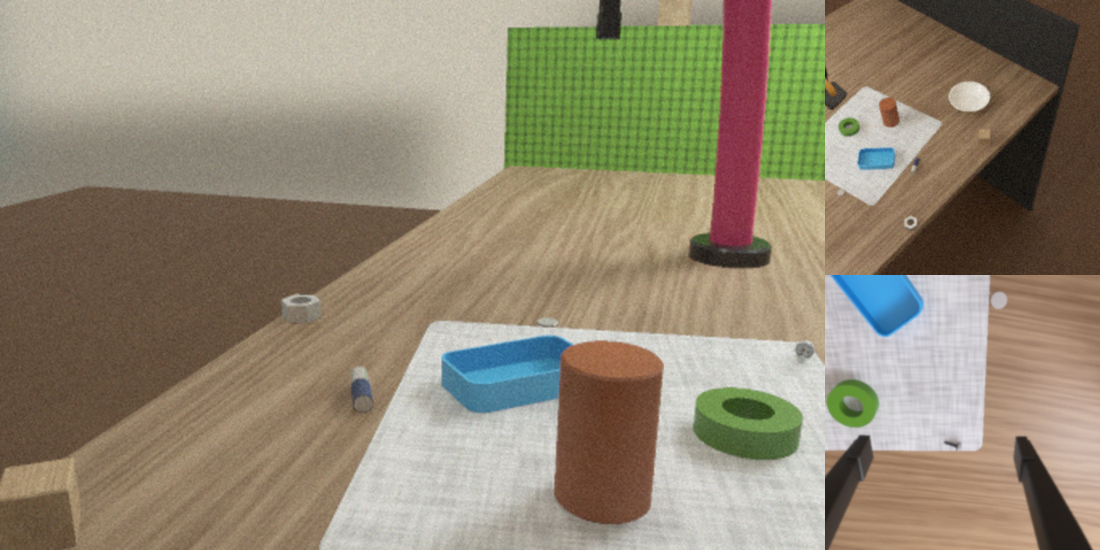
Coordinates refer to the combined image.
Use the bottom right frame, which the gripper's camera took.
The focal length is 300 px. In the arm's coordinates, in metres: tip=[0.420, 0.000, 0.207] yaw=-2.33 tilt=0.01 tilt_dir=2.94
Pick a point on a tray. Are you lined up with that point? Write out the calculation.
Tray: at (872, 282)
Where the gripper would land: (954, 330)
Offset right in the picture: about -0.093 m
Offset up in the picture: about 0.054 m
Picture right, in the arm's axes = (cos(yaw), sin(yaw)) = (cos(-2.33), sin(-2.33)) = (-0.688, -0.725)
Picture up, in the arm's axes = (-sin(yaw), cos(yaw)) = (0.725, -0.688)
Move = offset right * picture right + offset up * picture up = -0.093 * (-0.688, -0.725) + 0.054 * (0.725, -0.688) = (0.103, 0.030) m
Goal = tip + move = (0.420, 0.000) + (0.103, 0.030) = (0.523, 0.030) m
Distance to move = sqrt(0.103^2 + 0.030^2) = 0.107 m
Lined up (within 0.02 m)? 0.107 >= 0.02, so no
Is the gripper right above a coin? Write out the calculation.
Coin: at (998, 300)
Where the gripper would land: (954, 330)
Offset right in the picture: about 0.052 m
Offset up in the picture: about 0.035 m
Picture right, in the arm's axes = (cos(yaw), sin(yaw)) = (cos(-2.33), sin(-2.33)) = (-0.688, -0.725)
Picture up, in the arm's axes = (-sin(yaw), cos(yaw)) = (0.725, -0.688)
Move = offset right * picture right + offset up * picture up = 0.052 * (-0.688, -0.725) + 0.035 * (0.725, -0.688) = (-0.010, -0.062) m
Goal = tip + move = (0.420, 0.000) + (-0.010, -0.062) = (0.410, -0.062) m
Distance to move = sqrt((-0.010)^2 + (-0.062)^2) = 0.063 m
Lined up (within 0.02 m)? 0.063 >= 0.02, so no
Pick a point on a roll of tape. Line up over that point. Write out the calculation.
Roll of tape: at (847, 413)
Where the gripper would land: (954, 330)
Offset right in the picture: about -0.148 m
Offset up in the picture: about -0.111 m
Picture right, in the arm's axes = (cos(yaw), sin(yaw)) = (cos(-2.33), sin(-2.33)) = (-0.688, -0.725)
Picture up, in the arm's axes = (-sin(yaw), cos(yaw)) = (0.725, -0.688)
Move = offset right * picture right + offset up * picture up = -0.148 * (-0.688, -0.725) + (-0.111) * (0.725, -0.688) = (0.021, 0.184) m
Goal = tip + move = (0.420, 0.000) + (0.021, 0.184) = (0.441, 0.184) m
Distance to move = sqrt(0.021^2 + 0.184^2) = 0.185 m
Lined up before moving (within 0.02 m)? 0.185 >= 0.02, so no
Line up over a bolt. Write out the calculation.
Bolt: at (957, 446)
Where the gripper would land: (954, 330)
Offset right in the picture: about 0.002 m
Offset up in the picture: about -0.169 m
Picture right, in the arm's axes = (cos(yaw), sin(yaw)) = (cos(-2.33), sin(-2.33)) = (-0.688, -0.725)
Picture up, in the arm's axes = (-sin(yaw), cos(yaw)) = (0.725, -0.688)
Move = offset right * picture right + offset up * picture up = 0.002 * (-0.688, -0.725) + (-0.169) * (0.725, -0.688) = (-0.124, 0.115) m
Goal = tip + move = (0.420, 0.000) + (-0.124, 0.115) = (0.296, 0.115) m
Distance to move = sqrt((-0.124)^2 + 0.115^2) = 0.169 m
Lined up before moving (within 0.02 m)? 0.169 >= 0.02, so no
